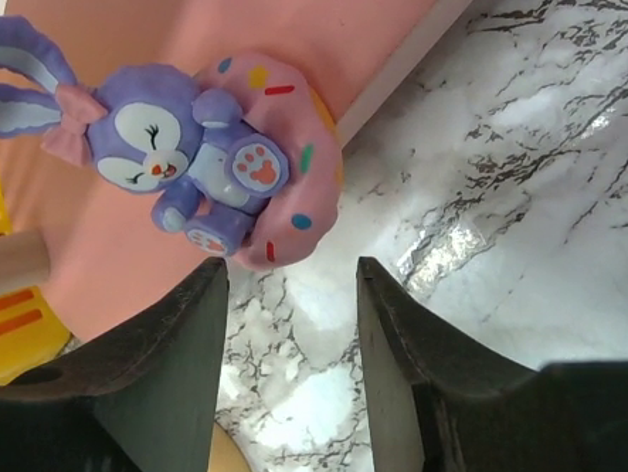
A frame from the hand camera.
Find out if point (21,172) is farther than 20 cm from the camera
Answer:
Yes.
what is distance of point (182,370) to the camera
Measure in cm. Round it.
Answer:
About 10 cm.
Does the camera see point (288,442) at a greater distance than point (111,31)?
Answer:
Yes.
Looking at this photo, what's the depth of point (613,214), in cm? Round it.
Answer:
About 14 cm.
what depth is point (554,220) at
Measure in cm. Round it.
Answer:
About 15 cm.
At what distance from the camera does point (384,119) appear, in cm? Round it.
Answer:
About 17 cm.
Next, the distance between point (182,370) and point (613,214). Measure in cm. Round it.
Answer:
About 11 cm.
